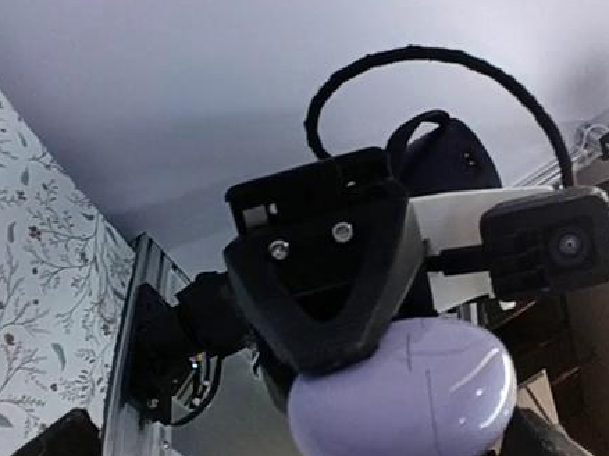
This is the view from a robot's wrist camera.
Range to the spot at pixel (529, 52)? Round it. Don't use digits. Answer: Sixty-five centimetres.
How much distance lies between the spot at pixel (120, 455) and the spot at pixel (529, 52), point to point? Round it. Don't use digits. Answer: Seventy-six centimetres.
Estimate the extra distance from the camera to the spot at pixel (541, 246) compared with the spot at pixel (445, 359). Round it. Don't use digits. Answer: Seven centimetres.
